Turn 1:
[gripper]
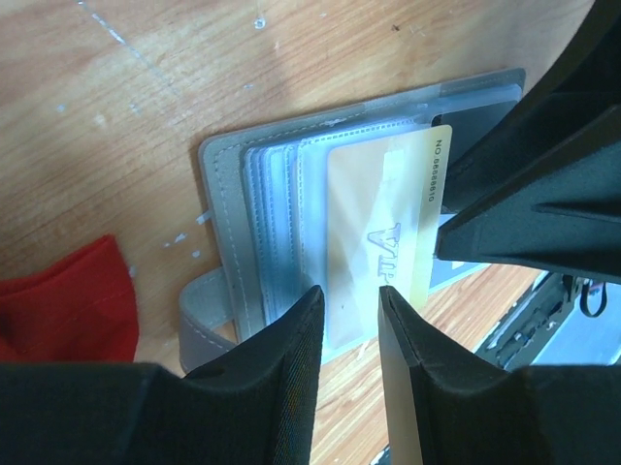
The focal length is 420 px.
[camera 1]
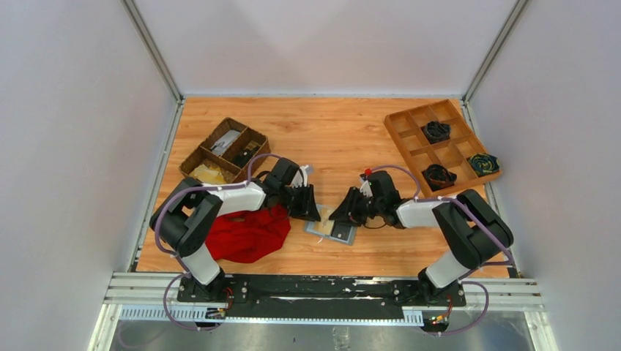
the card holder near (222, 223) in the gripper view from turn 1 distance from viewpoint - 13 centimetres
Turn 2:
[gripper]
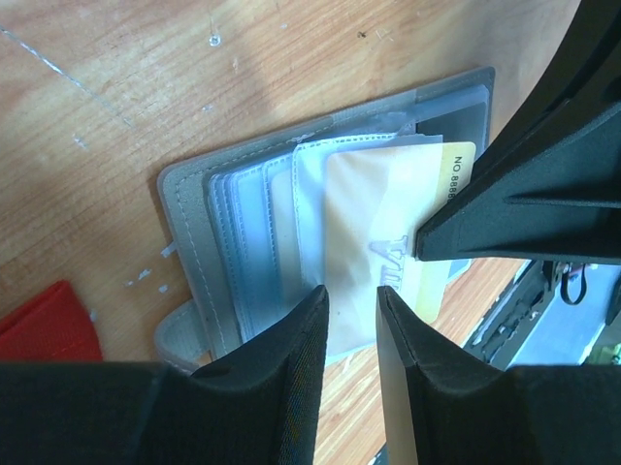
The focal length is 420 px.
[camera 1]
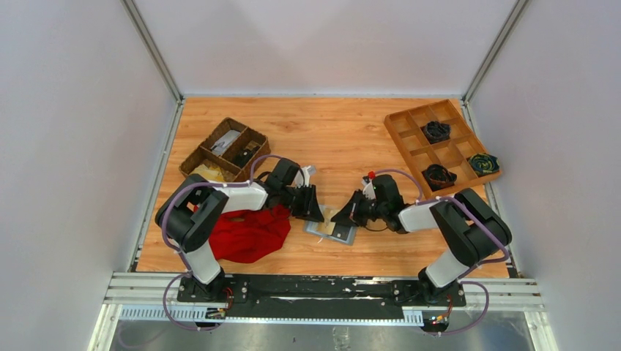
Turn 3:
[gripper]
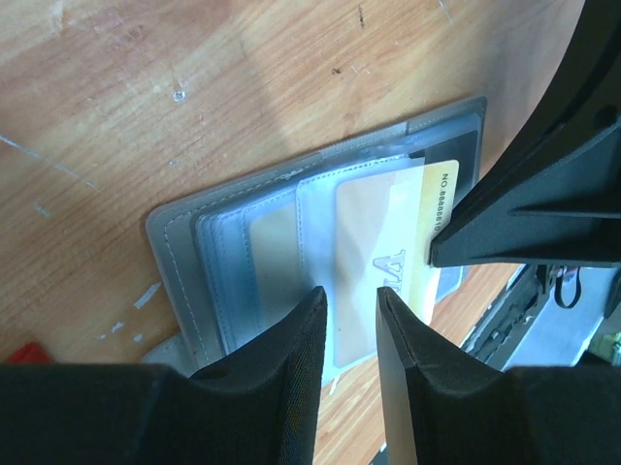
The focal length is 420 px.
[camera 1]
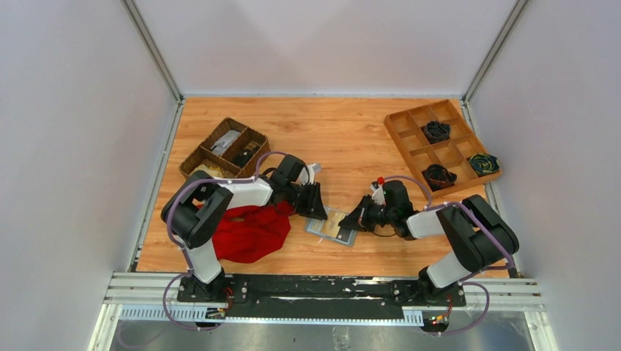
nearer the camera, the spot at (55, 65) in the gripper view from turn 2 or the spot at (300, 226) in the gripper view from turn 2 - The spot at (55, 65) in the gripper view from turn 2
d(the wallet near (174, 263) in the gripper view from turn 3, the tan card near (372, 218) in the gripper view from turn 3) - 7 centimetres
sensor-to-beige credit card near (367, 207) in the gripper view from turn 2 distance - 14 centimetres
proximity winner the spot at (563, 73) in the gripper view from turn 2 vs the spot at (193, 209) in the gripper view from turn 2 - The spot at (193, 209) in the gripper view from turn 2
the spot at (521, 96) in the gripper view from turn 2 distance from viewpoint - 22 centimetres
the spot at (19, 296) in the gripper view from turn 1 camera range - 10 centimetres
